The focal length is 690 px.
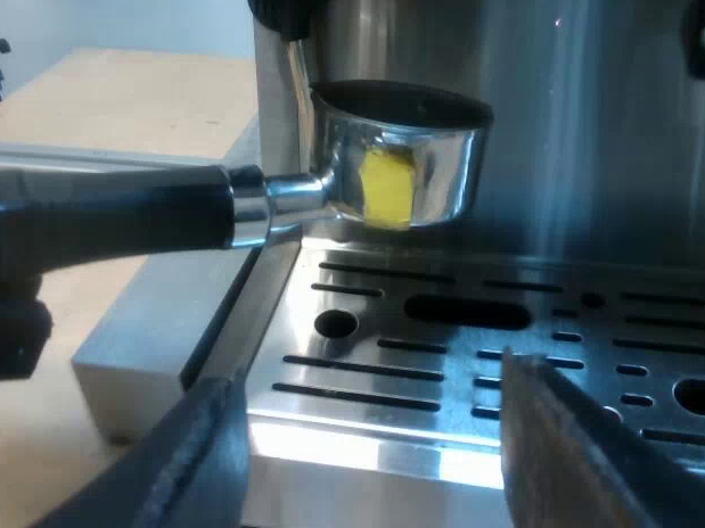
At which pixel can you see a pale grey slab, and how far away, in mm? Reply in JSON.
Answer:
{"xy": [131, 361], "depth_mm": 300}

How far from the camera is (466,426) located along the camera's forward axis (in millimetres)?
255

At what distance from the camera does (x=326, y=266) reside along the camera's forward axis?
0.337m

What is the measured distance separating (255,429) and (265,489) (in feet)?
0.072

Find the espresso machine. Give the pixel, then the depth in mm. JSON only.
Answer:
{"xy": [558, 139], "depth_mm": 299}

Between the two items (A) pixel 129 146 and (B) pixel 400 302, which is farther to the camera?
(A) pixel 129 146

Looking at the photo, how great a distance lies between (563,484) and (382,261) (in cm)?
24.8

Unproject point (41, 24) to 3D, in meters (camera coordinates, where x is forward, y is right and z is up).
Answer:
(0.820, -0.358, 0.277)

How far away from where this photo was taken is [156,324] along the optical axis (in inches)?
12.57

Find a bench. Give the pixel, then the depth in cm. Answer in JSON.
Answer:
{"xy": [114, 105], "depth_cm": 63.7}

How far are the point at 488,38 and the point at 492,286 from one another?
0.109 m

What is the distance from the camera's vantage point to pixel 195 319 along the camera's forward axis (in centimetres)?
32.2

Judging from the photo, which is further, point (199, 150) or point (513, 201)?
point (199, 150)

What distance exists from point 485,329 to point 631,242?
0.084 meters

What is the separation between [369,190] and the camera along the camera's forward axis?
0.232 metres

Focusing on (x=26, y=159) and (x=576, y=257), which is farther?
(x=26, y=159)

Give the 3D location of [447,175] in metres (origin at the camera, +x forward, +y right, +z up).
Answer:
(0.230, 0.031, 0.029)

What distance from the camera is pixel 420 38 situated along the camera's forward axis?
0.932 feet

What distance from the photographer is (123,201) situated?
0.689ft

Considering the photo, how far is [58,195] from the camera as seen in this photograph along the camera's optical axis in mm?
203
